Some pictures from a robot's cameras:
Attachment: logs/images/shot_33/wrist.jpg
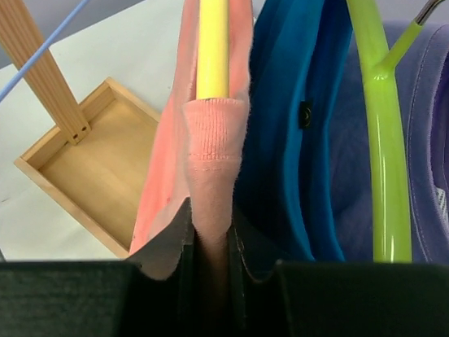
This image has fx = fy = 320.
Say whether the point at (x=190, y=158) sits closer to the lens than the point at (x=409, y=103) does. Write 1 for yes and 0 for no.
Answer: 1
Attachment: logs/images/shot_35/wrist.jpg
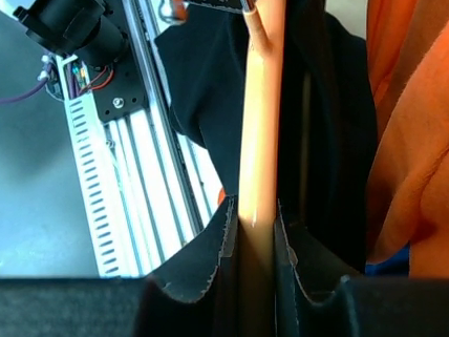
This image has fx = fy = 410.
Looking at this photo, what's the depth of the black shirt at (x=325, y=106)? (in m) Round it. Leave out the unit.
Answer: 0.16
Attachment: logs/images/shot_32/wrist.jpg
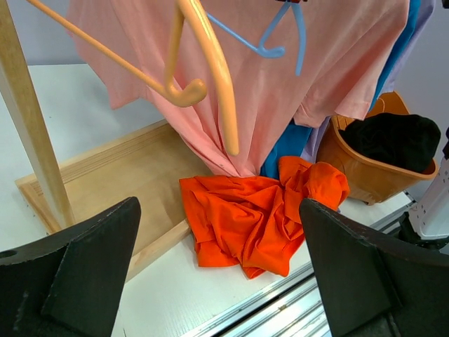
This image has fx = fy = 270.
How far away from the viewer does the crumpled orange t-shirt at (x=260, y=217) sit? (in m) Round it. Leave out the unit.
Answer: 0.49
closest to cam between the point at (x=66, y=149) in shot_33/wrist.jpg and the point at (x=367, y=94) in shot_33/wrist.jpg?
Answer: point at (x=367, y=94) in shot_33/wrist.jpg
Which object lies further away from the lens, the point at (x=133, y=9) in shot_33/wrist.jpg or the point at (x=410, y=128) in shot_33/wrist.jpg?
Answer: point at (x=133, y=9) in shot_33/wrist.jpg
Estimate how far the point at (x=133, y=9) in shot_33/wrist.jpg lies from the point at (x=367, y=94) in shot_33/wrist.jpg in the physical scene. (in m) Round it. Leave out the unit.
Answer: 0.78
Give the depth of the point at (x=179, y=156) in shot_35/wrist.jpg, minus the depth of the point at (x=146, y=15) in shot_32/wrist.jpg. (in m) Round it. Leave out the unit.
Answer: 0.13
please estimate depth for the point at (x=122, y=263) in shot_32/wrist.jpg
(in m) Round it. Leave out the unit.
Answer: 0.12
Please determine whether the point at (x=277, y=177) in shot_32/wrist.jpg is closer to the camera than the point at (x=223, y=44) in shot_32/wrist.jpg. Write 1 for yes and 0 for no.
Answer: 0
